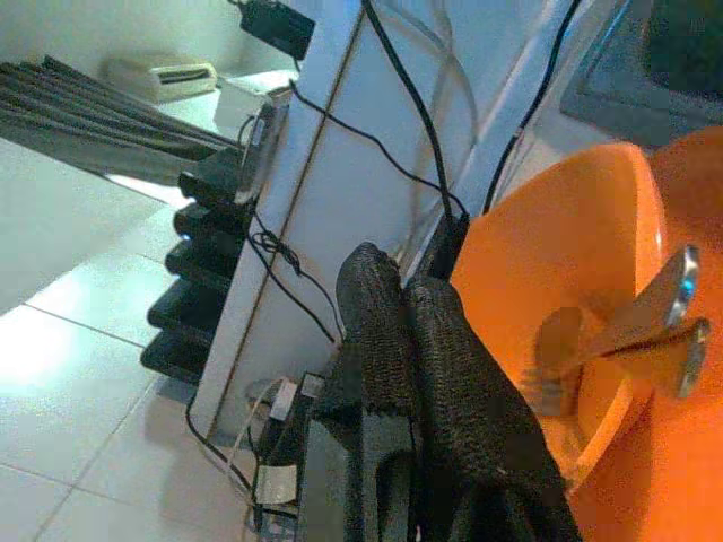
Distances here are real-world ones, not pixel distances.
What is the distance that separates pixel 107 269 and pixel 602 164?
3.510 ft

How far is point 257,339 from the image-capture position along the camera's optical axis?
2.148 feet

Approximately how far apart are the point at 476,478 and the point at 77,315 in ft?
3.304

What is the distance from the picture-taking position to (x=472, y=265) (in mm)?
319

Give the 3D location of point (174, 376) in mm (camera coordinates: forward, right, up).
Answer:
(752, -318, -168)

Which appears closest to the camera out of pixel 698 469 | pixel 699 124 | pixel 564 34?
pixel 698 469

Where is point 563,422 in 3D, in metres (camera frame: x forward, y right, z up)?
(0.243, 0.106, -0.079)

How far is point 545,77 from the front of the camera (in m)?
0.459

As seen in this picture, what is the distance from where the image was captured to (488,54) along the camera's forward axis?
1.520ft

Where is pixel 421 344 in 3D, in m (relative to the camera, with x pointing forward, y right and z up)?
(0.072, 0.009, -0.011)

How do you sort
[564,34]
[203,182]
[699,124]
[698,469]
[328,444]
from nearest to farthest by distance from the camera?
[328,444]
[698,469]
[699,124]
[564,34]
[203,182]

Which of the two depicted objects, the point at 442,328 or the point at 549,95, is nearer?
the point at 442,328

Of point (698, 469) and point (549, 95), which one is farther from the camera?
point (549, 95)

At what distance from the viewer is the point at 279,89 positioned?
0.460m

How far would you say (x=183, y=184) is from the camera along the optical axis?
1.938 ft

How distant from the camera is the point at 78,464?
2.140 feet

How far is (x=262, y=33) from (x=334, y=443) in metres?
0.556

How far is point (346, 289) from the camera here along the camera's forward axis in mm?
90

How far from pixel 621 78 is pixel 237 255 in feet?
1.646

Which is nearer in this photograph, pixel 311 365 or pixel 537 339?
pixel 537 339

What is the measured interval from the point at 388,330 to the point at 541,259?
23.6 centimetres

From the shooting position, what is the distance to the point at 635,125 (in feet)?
0.984
